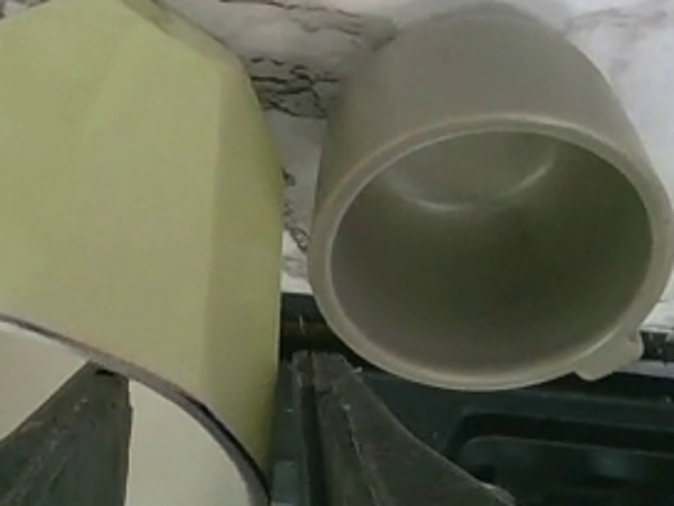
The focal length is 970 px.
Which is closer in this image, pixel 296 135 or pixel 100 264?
pixel 100 264

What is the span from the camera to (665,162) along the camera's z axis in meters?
0.23

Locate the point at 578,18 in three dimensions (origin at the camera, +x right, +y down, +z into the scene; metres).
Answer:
(0.051, -0.049, 0.209)

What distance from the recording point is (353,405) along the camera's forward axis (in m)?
0.12

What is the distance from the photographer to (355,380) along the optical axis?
132mm

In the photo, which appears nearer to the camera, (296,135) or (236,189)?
(236,189)

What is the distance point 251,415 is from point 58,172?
0.04m

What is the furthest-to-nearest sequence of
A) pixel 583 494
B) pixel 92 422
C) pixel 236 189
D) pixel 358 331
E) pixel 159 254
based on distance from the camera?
1. pixel 583 494
2. pixel 358 331
3. pixel 236 189
4. pixel 159 254
5. pixel 92 422

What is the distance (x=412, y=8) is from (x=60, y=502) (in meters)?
0.14

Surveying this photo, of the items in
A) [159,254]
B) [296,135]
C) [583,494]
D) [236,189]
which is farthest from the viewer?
[583,494]

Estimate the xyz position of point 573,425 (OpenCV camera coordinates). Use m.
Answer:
(0.069, 0.051, 0.291)

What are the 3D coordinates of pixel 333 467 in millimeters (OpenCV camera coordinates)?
(-1, 22, 100)

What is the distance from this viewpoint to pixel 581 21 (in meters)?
0.21

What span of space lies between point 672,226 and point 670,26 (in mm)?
56

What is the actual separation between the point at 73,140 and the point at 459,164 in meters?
0.10

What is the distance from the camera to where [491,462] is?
294 mm

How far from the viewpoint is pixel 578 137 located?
0.16 meters

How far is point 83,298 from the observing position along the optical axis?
4.69 inches

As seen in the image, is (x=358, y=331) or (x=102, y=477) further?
(x=358, y=331)

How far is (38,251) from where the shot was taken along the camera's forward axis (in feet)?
0.40

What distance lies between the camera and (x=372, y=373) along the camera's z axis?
0.28m

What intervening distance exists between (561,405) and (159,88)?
0.17 meters

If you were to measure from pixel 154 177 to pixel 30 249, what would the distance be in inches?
1.13
